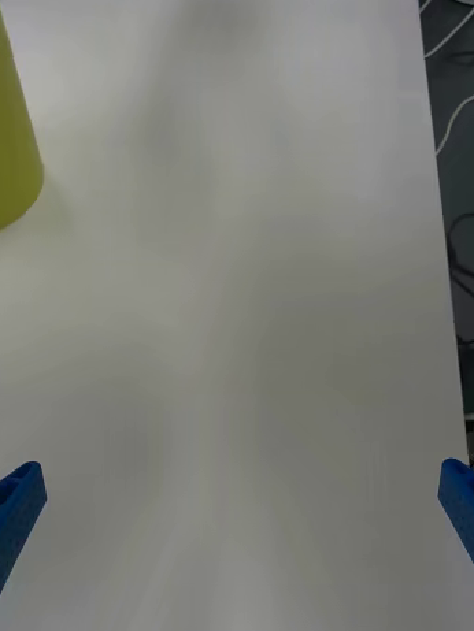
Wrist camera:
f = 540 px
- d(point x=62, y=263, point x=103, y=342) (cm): 10.3
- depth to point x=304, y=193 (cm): 59.2
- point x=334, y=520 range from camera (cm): 41.5
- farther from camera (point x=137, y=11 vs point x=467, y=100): point x=467, y=100
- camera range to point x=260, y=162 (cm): 61.6
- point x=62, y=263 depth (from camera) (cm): 53.9
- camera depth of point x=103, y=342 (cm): 49.4
